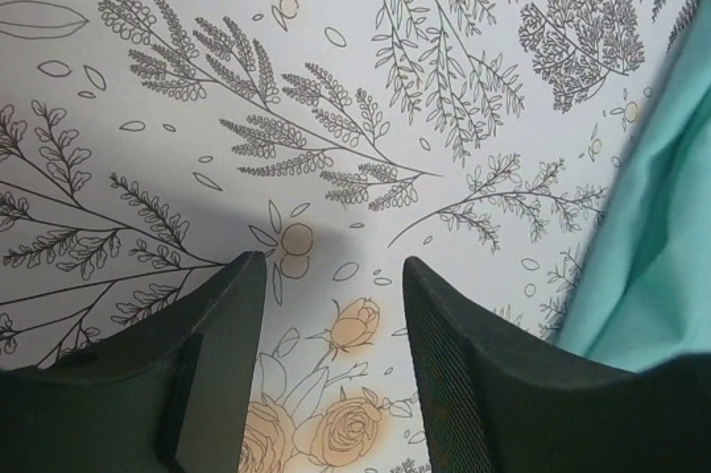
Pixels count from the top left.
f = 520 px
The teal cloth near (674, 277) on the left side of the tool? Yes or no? no
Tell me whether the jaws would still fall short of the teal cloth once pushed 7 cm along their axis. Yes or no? no
